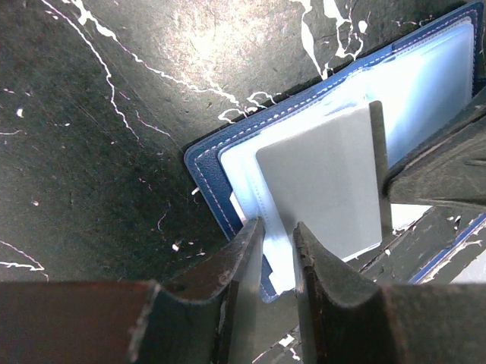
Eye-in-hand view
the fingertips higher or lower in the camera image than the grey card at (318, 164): lower
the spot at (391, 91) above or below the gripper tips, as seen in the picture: above
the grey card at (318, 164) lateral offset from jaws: right by 1.9 centimetres
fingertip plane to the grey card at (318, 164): 1.9 centimetres
